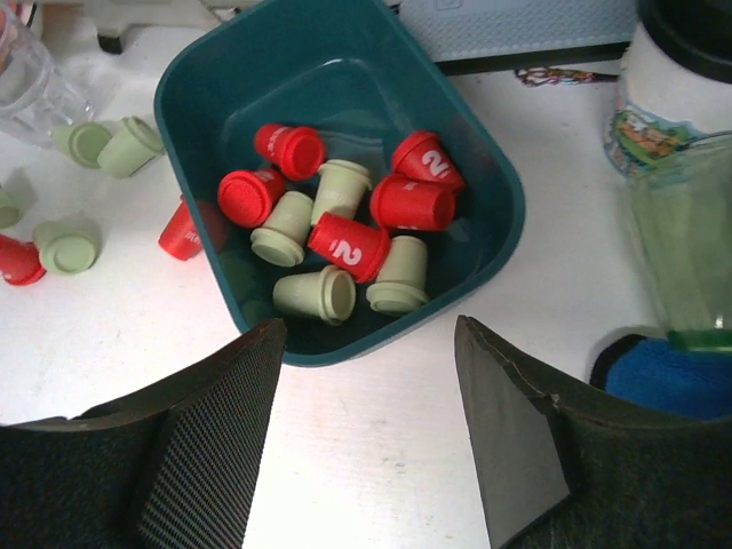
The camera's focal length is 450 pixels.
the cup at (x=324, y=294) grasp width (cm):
2.7
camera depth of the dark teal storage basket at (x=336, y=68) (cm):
34.6
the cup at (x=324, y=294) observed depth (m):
0.258
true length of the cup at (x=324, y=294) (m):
0.048
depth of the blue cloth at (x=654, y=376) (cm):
23.4
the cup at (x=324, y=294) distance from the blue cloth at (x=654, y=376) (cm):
18.3
